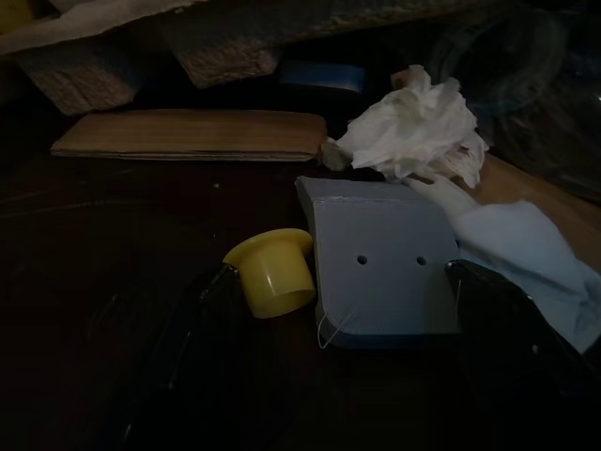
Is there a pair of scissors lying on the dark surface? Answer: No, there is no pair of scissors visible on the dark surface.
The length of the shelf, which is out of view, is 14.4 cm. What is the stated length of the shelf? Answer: 14.4 cm
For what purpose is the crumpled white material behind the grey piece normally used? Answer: It appears to be tissue, which is normally used for wiping or cleaning.
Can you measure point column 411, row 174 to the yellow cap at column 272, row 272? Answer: It comes to 8.1 cm.
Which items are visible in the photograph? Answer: A yellow flanged piece, a grey piece with two holes, crumpled white material, a flat brown strip, a small blue object, and moulded carton material.
